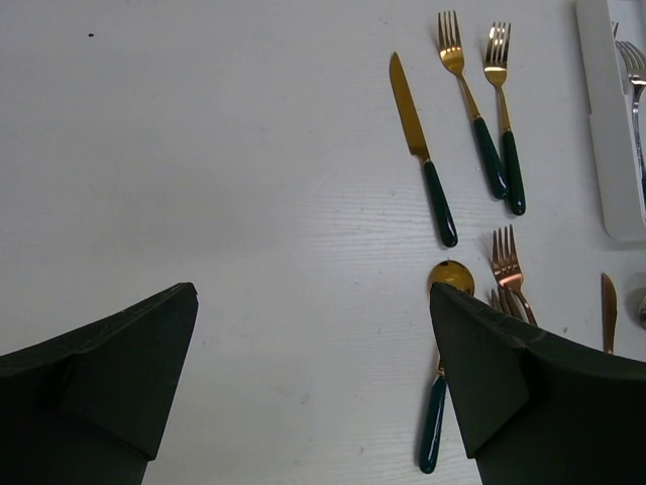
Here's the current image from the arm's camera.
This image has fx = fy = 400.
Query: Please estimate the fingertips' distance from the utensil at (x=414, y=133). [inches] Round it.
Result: 11 in
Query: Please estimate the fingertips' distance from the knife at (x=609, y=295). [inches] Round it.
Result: 14 in
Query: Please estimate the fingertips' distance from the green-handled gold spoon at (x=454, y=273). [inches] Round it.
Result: 10 in
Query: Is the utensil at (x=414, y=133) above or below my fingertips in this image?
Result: above
